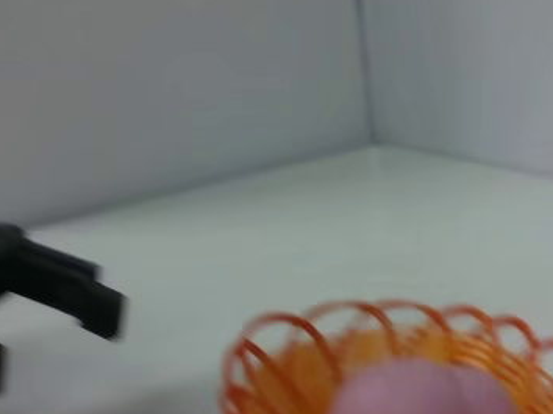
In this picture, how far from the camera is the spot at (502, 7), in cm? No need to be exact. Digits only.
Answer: 74
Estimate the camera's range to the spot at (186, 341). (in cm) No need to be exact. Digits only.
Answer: 52
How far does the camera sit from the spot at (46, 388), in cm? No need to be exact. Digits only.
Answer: 49
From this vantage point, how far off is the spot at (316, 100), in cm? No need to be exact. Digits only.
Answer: 93
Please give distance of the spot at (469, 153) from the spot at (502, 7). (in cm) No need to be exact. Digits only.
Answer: 14
